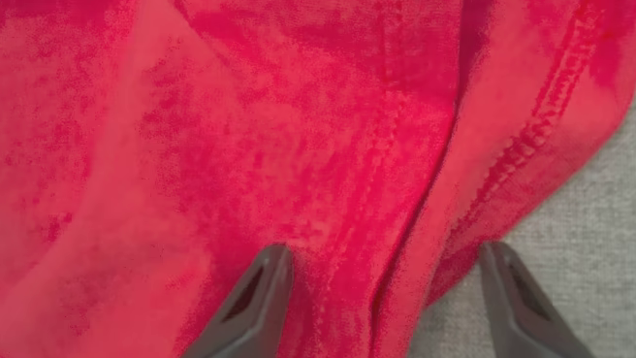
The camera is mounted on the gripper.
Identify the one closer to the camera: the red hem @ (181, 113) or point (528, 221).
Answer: point (528, 221)
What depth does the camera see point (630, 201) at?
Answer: 9 cm
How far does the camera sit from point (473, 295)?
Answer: 10 cm
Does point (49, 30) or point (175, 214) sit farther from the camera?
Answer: point (49, 30)
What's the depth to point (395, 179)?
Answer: 10 cm
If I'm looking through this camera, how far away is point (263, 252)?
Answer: 10 cm
